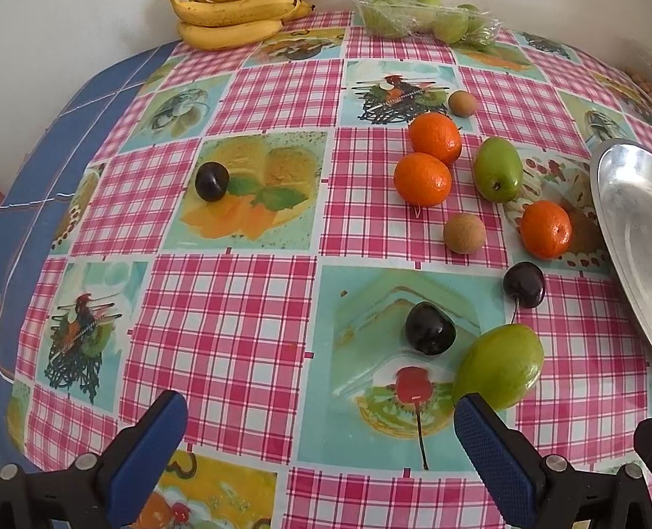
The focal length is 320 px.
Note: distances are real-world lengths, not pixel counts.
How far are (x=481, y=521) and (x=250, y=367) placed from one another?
0.523ft

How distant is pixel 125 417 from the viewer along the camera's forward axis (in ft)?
0.540

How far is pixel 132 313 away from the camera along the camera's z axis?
0.200 metres

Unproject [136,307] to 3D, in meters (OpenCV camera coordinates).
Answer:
(-0.136, 0.028, 0.202)

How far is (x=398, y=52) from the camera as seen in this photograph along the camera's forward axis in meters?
0.304

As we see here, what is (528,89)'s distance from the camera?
266 millimetres

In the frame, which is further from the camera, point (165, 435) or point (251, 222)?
point (251, 222)

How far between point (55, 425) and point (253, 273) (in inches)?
8.36

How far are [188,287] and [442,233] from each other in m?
0.172

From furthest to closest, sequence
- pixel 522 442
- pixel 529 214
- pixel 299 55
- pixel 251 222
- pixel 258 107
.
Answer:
1. pixel 299 55
2. pixel 258 107
3. pixel 251 222
4. pixel 529 214
5. pixel 522 442

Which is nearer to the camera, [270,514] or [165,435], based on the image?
[165,435]

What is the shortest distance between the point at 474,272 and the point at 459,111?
0.503ft

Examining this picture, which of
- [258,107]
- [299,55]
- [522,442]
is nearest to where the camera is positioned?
[522,442]

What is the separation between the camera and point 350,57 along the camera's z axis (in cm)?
30.8

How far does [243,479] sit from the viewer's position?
0.143 meters

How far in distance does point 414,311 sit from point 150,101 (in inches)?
15.84

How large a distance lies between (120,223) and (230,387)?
18.5 centimetres

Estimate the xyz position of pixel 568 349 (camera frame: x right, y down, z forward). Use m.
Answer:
(0.152, 0.048, 0.153)

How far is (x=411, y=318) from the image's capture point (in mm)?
159

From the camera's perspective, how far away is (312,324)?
0.181 metres

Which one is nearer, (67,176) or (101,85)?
(67,176)

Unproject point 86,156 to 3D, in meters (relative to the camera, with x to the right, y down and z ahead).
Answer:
(-0.305, -0.150, 0.314)

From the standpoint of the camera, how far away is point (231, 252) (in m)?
0.211
